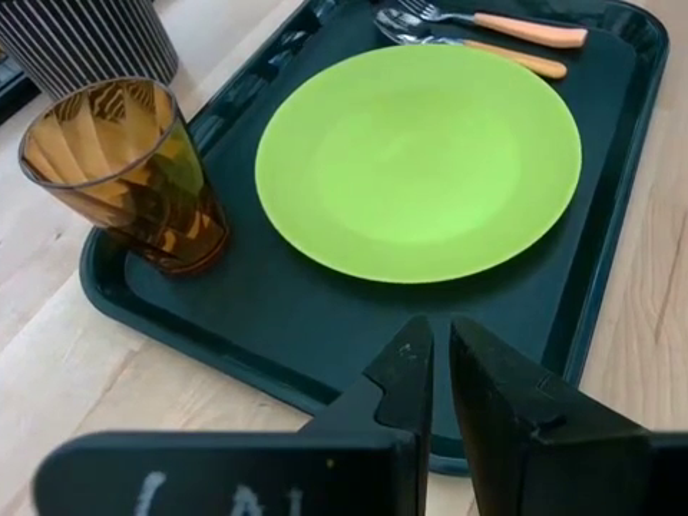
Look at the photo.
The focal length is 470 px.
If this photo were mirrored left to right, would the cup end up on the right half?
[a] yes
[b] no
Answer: [a]
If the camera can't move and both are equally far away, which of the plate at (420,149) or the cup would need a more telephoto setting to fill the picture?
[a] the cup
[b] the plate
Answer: [a]
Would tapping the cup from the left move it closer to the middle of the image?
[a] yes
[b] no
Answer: [a]
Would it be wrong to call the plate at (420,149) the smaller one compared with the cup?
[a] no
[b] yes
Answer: [b]
